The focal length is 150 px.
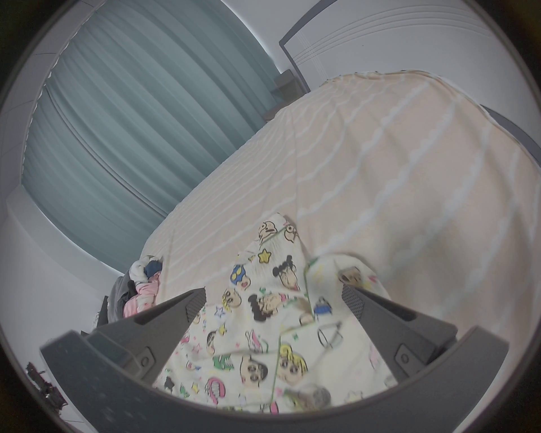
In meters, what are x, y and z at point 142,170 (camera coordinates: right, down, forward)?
(-1.177, -0.428, 1.037)

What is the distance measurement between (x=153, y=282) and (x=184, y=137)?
44.03 inches

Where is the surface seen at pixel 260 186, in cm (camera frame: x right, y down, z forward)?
(-3.1, -9.1, 43.3)

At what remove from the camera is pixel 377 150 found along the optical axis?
0.600 ft

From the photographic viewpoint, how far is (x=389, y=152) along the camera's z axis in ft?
0.548

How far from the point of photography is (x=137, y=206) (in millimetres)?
1190

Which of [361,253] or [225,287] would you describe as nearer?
[361,253]

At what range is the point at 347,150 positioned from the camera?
0.236 m

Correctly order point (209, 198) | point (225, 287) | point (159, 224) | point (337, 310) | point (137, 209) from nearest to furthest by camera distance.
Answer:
point (337, 310) → point (225, 287) → point (209, 198) → point (137, 209) → point (159, 224)

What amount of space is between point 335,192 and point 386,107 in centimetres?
19.0

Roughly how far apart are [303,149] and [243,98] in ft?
3.716

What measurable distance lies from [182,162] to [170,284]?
1.103m

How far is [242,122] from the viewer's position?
111.4 cm

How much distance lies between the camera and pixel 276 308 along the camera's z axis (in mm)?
174

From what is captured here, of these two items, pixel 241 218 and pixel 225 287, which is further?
pixel 241 218

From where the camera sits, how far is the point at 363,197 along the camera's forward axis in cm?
19.6

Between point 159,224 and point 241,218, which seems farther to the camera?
point 159,224

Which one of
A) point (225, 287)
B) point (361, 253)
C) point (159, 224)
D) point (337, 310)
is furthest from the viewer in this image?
point (159, 224)

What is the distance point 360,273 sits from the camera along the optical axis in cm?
13.3

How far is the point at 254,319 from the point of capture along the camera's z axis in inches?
7.18

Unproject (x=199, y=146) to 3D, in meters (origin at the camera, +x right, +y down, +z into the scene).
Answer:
(-0.614, -0.605, 1.109)

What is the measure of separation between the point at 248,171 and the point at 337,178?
0.400 metres

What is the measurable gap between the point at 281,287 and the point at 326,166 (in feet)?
0.783
